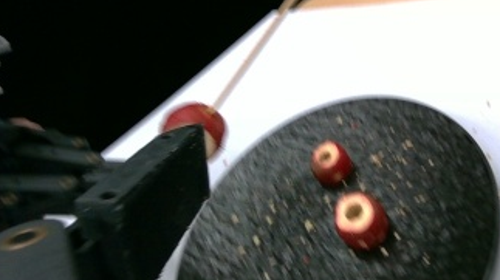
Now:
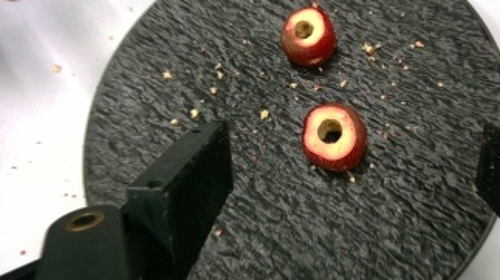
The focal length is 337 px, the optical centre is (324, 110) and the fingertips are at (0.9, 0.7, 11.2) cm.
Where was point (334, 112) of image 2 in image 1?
[354, 198]
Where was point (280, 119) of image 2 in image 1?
[322, 226]
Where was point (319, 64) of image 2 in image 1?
[342, 177]
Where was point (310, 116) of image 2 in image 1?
[337, 206]
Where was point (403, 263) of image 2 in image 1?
out of view
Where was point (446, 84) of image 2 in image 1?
[435, 162]
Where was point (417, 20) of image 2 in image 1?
[403, 131]
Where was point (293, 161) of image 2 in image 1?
[338, 258]
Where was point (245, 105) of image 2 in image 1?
[294, 225]
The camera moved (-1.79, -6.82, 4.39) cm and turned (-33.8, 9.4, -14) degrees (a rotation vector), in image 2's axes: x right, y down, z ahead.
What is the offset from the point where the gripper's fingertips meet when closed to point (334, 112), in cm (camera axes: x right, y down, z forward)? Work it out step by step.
Same point in image 1: (354, 198)
Lens distortion: small
Without the rotation = (354, 198) rotated by (33.8, -9.4, 14) degrees = (300, -8)
Shift in y = -8 − 112 = -120 px
Pixels from centre = -8 − 110 = -118 px
Depth = (focal length × move down − pixels from centre × move ahead) / shift = (337 × (-6.82) − (-118) × 4.39) / (-120) = (-2298.34 − (-518.02)) / (-120) = -1780.32 / (-120) = 14.8 cm
Right of the camera = (x − centre x) × depth / focal length = (334 − 324) × 14.8 / 337 = 0.4 cm
Down from the camera = (y − centre y) × depth / focal length = (112 − 110) × 14.8 / 337 = 0.1 cm
Offset = (right, down, depth) − fingertips = (0.4, 0.1, 14.8) − (0.9, 0.7, 11.2) = (-0.5, -0.6, 3.6) cm
Between the fingers? no
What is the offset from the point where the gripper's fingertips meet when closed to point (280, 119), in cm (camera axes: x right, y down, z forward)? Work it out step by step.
Same point in image 1: (322, 226)
Lens distortion: small
Without the rotation = (322, 226) rotated by (33.8, -9.4, 14) degrees = (262, 12)
Shift in y = 12 − 119 = -107 px
Pixels from centre = 12 − 110 = -98 px
Depth = (focal length × move down − pixels from centre × move ahead) / shift = (337 × (-6.82) − (-98) × 4.39) / (-107) = (-2298.34 − (-430.22)) / (-107) = -1868.12 / (-107) = 17.5 cm
Right of the camera = (x − centre x) × depth / focal length = (280 − 324) × 17.5 / 337 = -2.3 cm
Down from the camera = (y − centre y) × depth / focal length = (119 − 110) × 17.5 / 337 = 0.5 cm
Offset = (right, down, depth) − fingertips = (-2.3, 0.5, 17.5) − (0.9, 0.7, 11.2) = (-3.2, -0.2, 6.3) cm
Between the fingers? no
